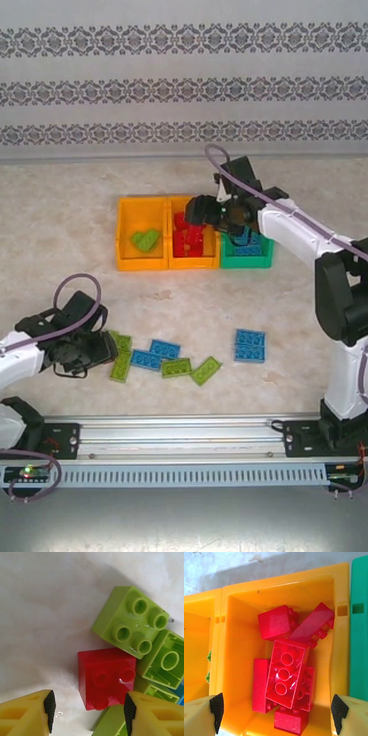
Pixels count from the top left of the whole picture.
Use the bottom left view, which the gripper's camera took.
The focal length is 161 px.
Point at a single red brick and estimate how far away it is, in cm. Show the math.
Pixel: (105, 677)
Edges: (106, 648), (108, 706)
Span in pixels = sqrt((108 - 106)^2 + (706 - 648)^2) = 58 px
Actual span ≈ 3.5 cm
Distance from the camera = focal length * actual span / span in pixels = 161 * 3.5 / 58 = 9.7 cm
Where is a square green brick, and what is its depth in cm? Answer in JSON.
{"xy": [130, 622], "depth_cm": 8.7}
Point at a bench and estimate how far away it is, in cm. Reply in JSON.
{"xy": [21, 601], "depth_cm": 8.6}
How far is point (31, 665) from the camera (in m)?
0.098
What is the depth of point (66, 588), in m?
0.091
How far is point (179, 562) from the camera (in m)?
0.105
